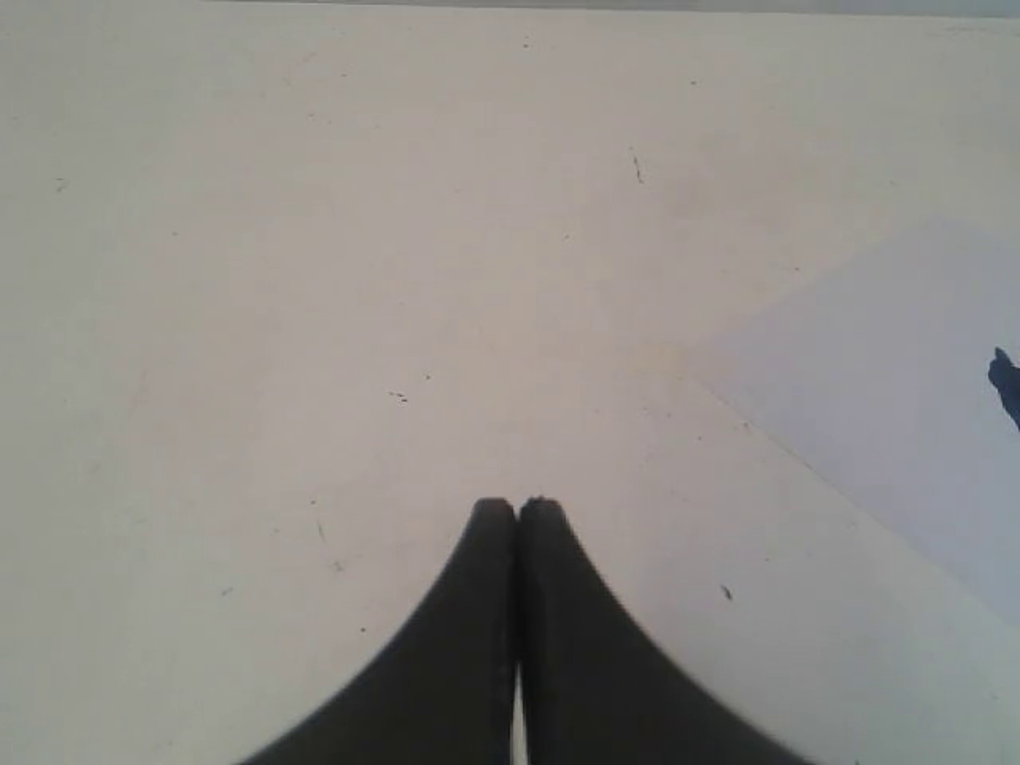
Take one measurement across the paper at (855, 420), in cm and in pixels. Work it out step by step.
Actual size ≈ 10.2 cm
Edge pixels: (751, 420), (1008, 420)
Apparent size = 1008 - 751 = 257 px
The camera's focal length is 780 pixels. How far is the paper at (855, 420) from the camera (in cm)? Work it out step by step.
Distance from the camera = focal length · actual size / apparent size = 780 · 10.2 / 257 = 31.0 cm
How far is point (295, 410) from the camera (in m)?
0.31
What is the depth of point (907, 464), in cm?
29.5
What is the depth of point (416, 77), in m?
0.53
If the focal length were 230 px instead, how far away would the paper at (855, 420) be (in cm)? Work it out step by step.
Distance from the camera = focal length · actual size / apparent size = 230 · 10.2 / 257 = 9.1 cm
